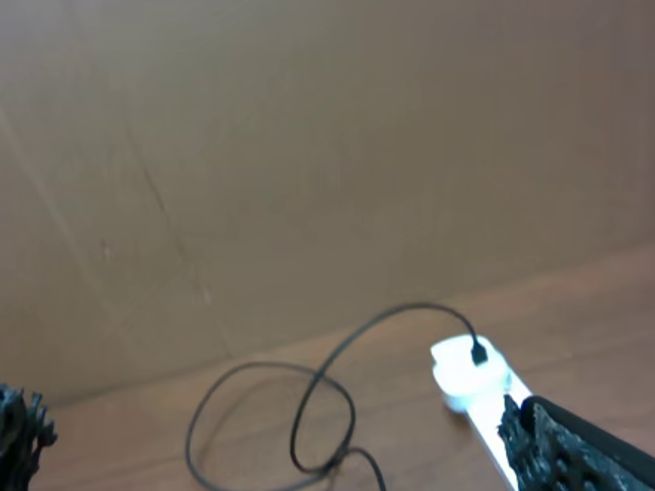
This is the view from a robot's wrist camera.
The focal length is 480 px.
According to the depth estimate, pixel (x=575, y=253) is 68.8cm from the camera.
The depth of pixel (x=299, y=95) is 56.6cm.
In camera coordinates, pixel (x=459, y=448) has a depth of 48.3cm.
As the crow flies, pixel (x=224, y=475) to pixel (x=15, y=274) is 40.1cm.
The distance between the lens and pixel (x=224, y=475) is 52.8cm.
